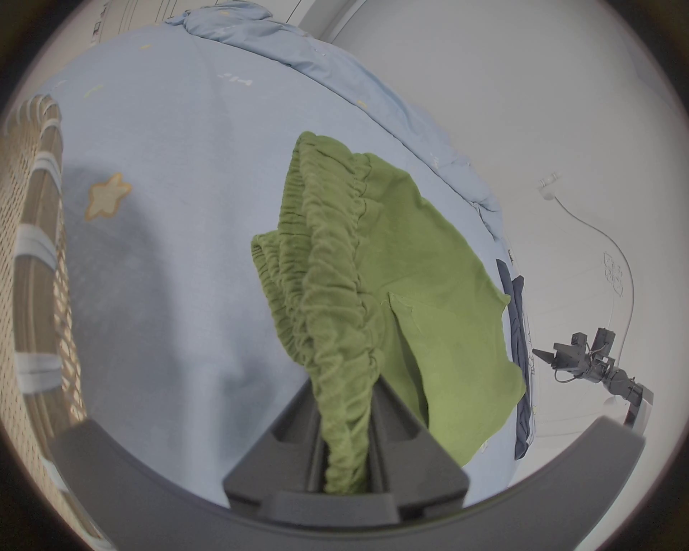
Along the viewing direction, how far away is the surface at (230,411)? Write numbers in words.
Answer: three inches
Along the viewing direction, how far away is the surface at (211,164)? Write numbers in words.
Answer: four inches
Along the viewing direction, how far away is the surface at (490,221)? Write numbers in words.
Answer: twenty-six inches
